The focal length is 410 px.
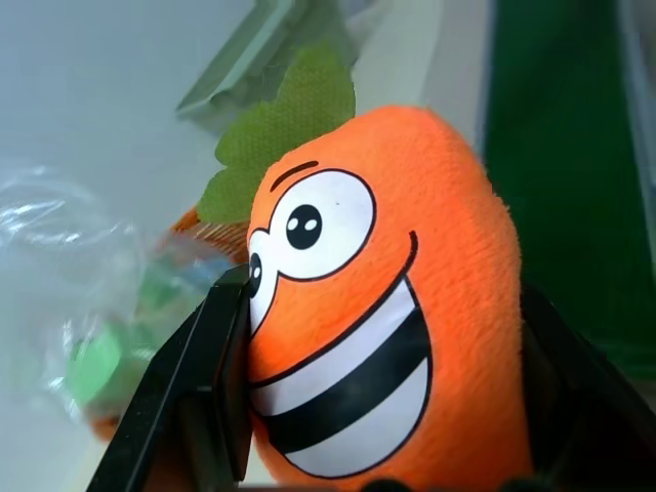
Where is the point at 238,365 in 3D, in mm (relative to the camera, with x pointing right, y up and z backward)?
(-16, -21, -71)

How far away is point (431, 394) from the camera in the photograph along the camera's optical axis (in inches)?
2.42

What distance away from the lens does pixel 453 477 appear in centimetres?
6.0

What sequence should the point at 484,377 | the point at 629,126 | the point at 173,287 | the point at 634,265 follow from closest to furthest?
the point at 484,377 < the point at 634,265 < the point at 629,126 < the point at 173,287

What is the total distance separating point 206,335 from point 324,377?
0.072ft

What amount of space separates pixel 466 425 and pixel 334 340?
0.079 ft

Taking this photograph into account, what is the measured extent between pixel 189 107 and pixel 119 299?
33.9 cm

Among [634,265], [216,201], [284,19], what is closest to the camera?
[216,201]

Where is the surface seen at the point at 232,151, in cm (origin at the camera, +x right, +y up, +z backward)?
(-2.6, 2.6, -11.1)

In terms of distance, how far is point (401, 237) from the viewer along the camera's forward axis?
69mm

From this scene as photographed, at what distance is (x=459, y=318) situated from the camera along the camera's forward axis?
63mm

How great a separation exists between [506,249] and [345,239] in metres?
0.027

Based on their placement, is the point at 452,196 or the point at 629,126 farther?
the point at 629,126

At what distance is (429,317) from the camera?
6.4 centimetres

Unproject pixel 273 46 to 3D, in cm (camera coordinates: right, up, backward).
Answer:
(-6.4, 23.7, -47.3)

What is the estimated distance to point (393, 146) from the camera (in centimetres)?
7.7

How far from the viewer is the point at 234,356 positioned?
2.74 inches

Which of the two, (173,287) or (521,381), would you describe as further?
(173,287)

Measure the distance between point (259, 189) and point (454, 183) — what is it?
1.78 inches

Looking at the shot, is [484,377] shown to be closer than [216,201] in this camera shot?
Yes

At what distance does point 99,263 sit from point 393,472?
1.040 ft

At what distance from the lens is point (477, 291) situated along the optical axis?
64mm

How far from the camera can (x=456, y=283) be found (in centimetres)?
6.4
